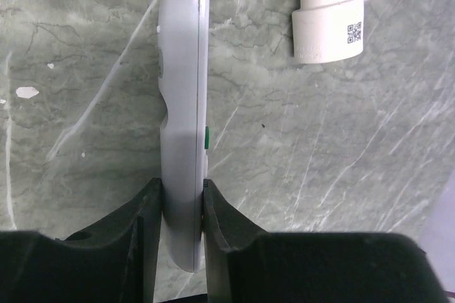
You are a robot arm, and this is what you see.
Say whether the remote control seen at column 181, row 94 is less than 3.9 cm from the pincer tips. True or false? -> false
